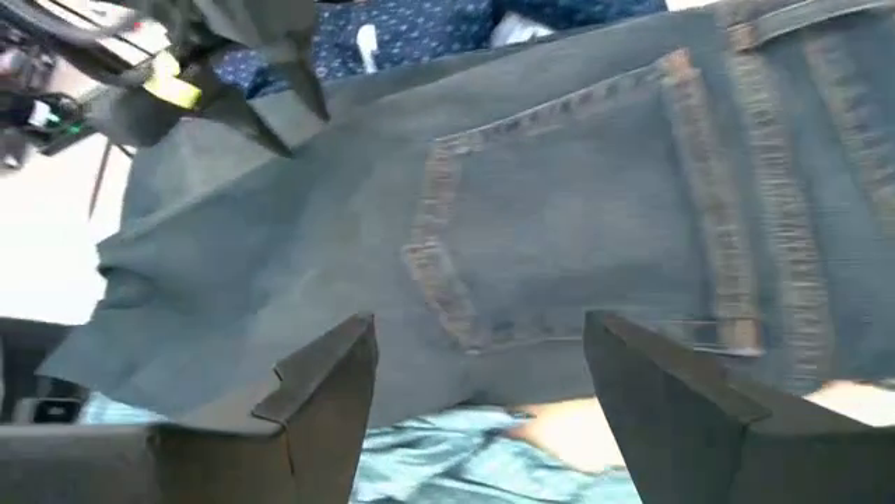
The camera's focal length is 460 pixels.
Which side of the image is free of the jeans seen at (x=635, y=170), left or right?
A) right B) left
B) left
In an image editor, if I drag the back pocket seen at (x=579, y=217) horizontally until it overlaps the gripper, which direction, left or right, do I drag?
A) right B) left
B) left
